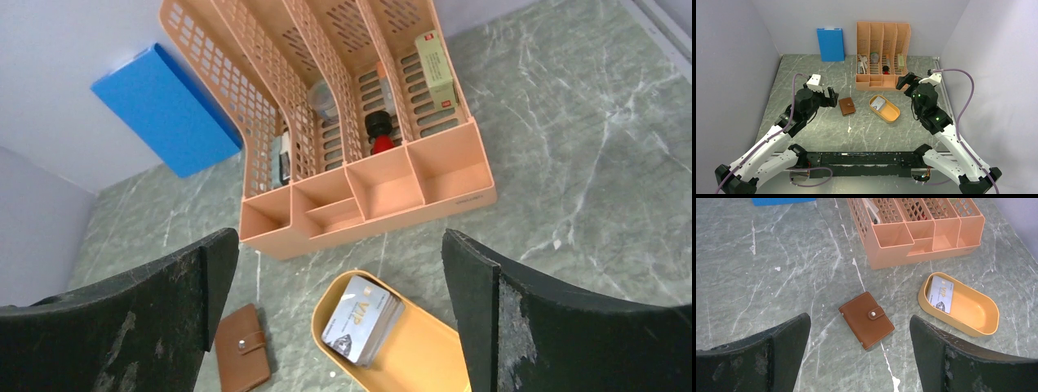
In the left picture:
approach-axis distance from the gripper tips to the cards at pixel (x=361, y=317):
0.07 m.
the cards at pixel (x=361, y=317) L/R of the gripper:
Right.
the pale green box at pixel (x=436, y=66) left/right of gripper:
Right.
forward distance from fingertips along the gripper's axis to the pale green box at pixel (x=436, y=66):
0.38 m.
